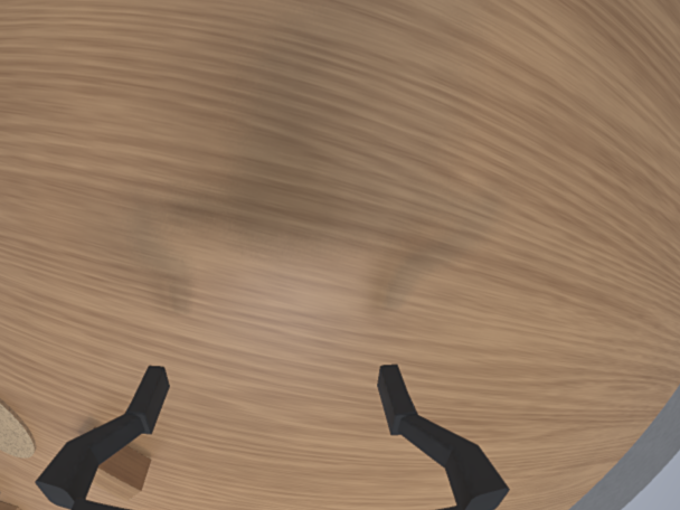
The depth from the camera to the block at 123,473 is 18.2 cm.
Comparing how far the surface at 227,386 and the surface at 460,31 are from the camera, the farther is the surface at 227,386.
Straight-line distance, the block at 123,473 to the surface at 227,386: 10.8 cm.
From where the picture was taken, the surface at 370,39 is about 12.8 cm away.
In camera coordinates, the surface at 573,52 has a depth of 13.7 cm.
